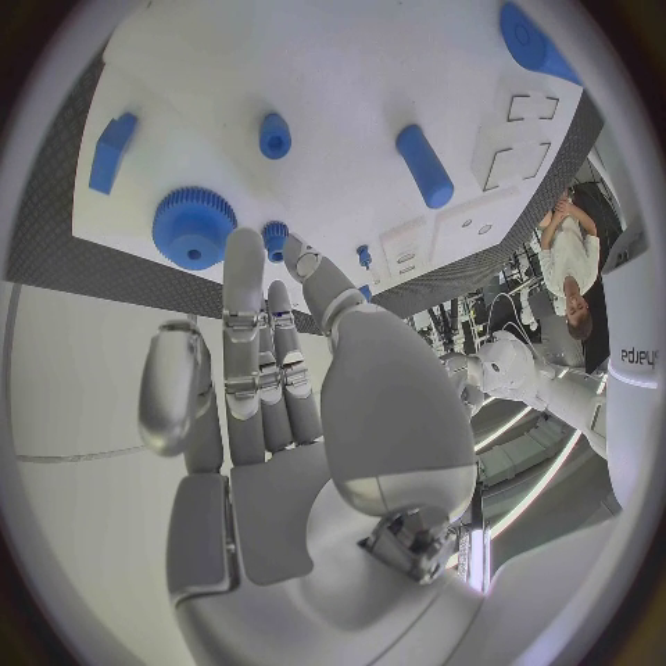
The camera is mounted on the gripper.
The depth of the small blue peg at (x=276, y=233) is 0.135m.
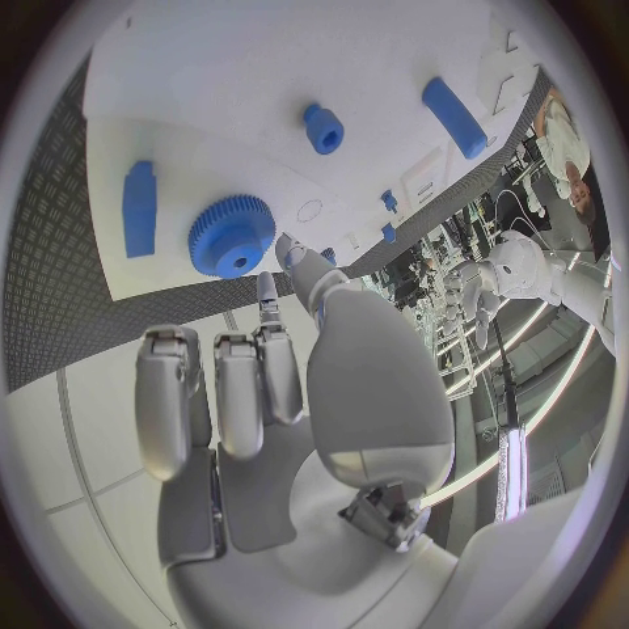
The depth of the point at (x=379, y=252) is 0.435m.
